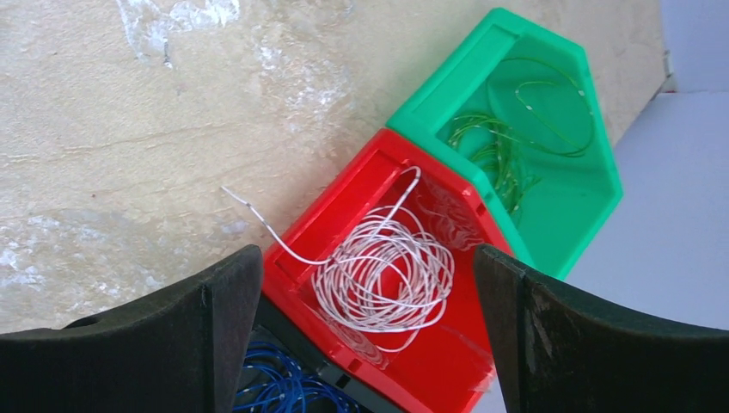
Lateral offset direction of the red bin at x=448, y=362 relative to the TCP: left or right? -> right
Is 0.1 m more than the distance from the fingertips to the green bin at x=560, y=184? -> no
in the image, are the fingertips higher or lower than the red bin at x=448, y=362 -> higher
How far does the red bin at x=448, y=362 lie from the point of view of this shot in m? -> 0.283 m
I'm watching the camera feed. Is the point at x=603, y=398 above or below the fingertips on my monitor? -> below
